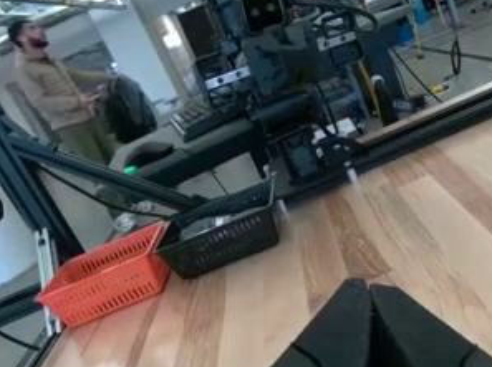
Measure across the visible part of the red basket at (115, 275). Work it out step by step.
Actual size: about 14.5 cm
Edges: (47, 305), (158, 258)
Apparent size = sqrt((158 - 47)^2 + (305 - 258)^2) = 121 px
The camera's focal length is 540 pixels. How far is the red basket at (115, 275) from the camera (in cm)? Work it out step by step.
Distance from the camera = focal length * actual size / apparent size = 540 * 14.5 / 121 = 64.7 cm
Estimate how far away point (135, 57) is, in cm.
439.4
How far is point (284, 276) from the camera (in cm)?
56.1
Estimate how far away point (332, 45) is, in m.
0.591
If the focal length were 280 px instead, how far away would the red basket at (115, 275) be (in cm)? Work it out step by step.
Distance from the camera = focal length * actual size / apparent size = 280 * 14.5 / 121 = 33.6 cm
